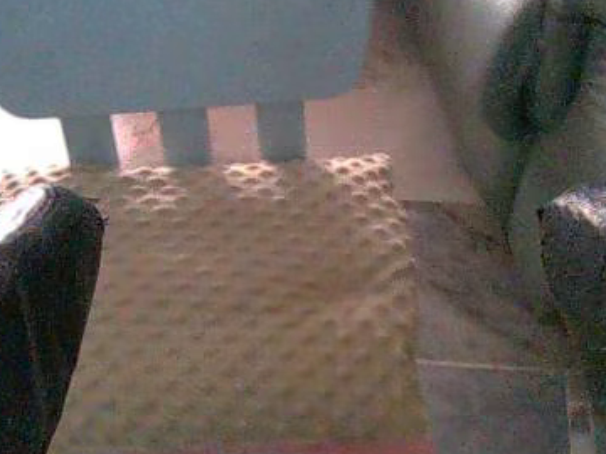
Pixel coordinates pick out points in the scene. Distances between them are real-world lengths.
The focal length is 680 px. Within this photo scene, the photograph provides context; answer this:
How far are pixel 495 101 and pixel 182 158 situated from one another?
1.303 feet

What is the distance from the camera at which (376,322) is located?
497 mm

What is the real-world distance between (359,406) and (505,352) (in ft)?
1.72

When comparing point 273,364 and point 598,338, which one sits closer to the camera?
point 598,338

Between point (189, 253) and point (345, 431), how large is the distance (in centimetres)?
17.7

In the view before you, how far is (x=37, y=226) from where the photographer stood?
0.269 ft

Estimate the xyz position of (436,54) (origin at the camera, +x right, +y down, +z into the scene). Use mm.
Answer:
(199, -255, 1005)

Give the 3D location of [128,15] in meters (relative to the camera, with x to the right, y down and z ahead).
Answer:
(-0.143, -0.174, 0.550)

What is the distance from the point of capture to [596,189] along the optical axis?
0.327 feet

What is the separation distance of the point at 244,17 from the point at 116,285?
0.787ft

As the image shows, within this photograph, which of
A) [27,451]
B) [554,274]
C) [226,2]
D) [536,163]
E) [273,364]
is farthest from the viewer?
[536,163]

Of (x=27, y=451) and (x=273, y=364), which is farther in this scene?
(x=273, y=364)

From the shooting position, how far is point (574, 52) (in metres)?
0.70

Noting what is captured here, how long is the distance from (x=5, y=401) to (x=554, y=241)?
0.250 feet

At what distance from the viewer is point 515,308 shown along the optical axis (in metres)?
0.97

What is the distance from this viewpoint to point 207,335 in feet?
1.61

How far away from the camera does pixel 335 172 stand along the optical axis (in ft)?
2.01

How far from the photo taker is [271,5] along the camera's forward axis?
55.5 cm

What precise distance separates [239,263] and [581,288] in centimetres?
44.3

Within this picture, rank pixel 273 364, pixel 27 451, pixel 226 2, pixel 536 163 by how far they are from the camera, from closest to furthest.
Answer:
pixel 27 451 < pixel 273 364 < pixel 226 2 < pixel 536 163

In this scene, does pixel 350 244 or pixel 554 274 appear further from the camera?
pixel 350 244

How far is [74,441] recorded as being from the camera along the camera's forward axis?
47.1 cm

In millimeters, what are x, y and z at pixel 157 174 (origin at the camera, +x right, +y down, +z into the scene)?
(-128, -47, 605)
